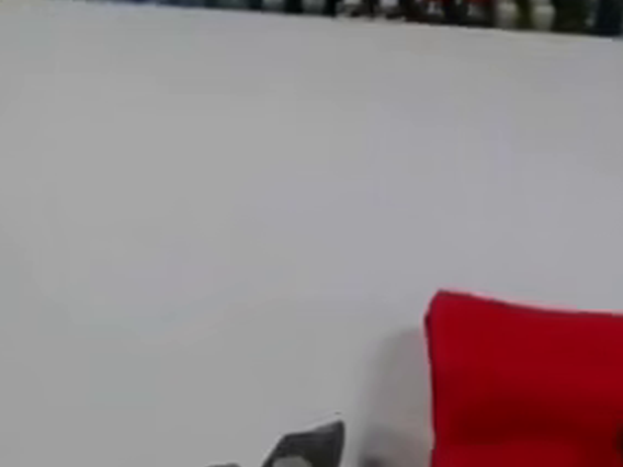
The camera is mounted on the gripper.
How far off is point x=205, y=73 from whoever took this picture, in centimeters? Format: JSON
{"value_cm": 51.7}

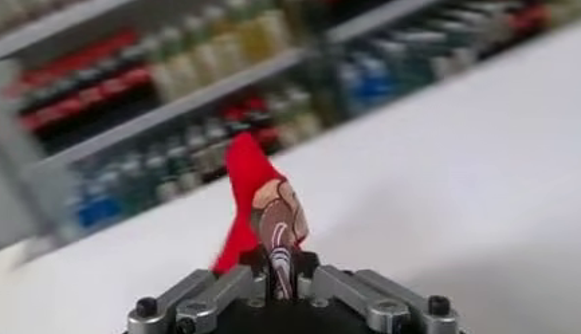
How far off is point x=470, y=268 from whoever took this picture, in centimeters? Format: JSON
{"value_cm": 37.0}

